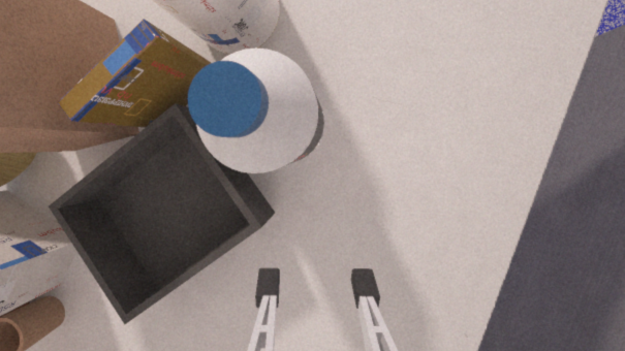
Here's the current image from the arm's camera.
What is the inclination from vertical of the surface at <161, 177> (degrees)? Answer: 90 degrees
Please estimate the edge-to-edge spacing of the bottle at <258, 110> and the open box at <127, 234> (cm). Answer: 1.9 centimetres
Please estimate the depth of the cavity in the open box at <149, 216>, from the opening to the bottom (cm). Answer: 4.2 centimetres
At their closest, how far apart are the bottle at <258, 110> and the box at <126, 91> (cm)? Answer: 3.9 centimetres
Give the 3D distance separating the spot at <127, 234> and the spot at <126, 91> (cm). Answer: 14.7 centimetres
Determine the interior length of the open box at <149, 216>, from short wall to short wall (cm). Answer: 12.1 centimetres
